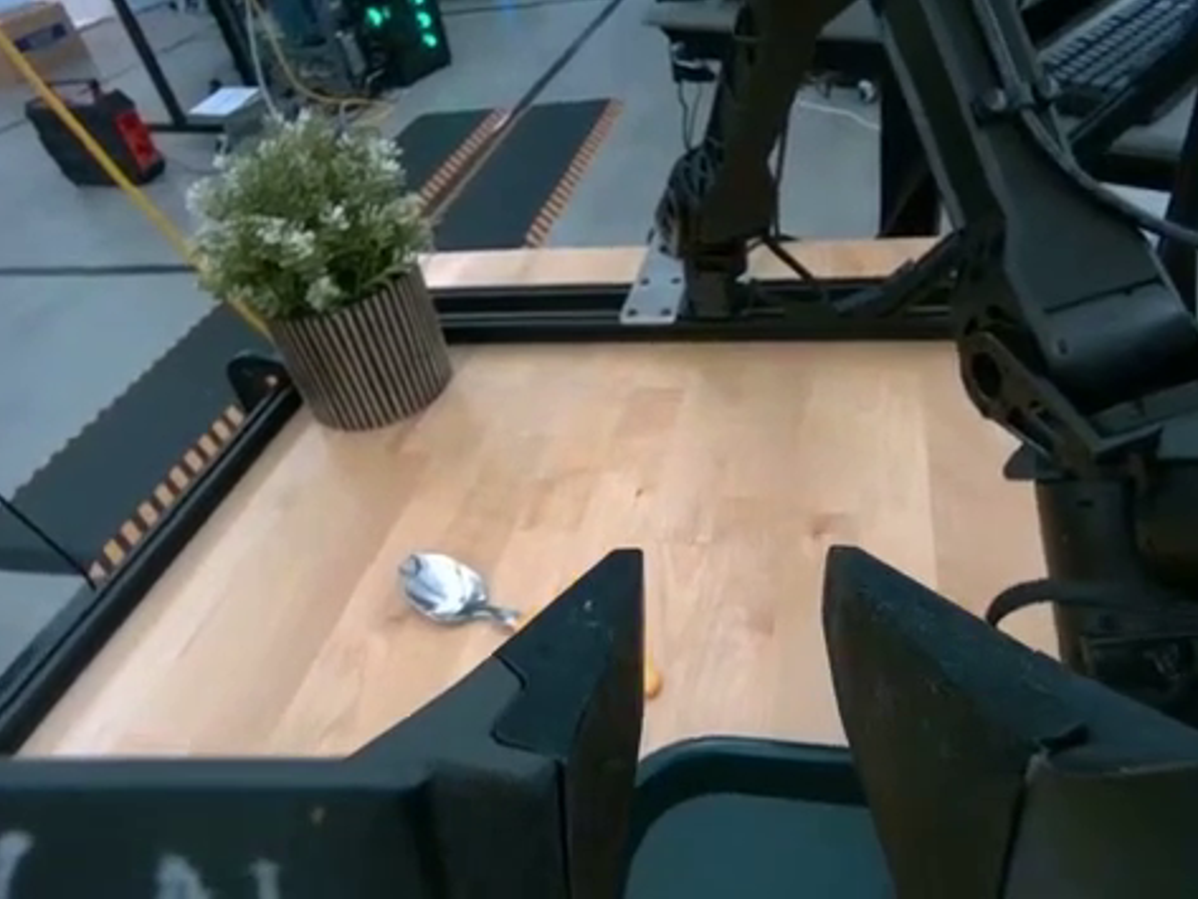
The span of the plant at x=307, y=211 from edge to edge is 163 mm.
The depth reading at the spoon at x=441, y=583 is 518 mm.
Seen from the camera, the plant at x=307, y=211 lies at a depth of 576 mm.
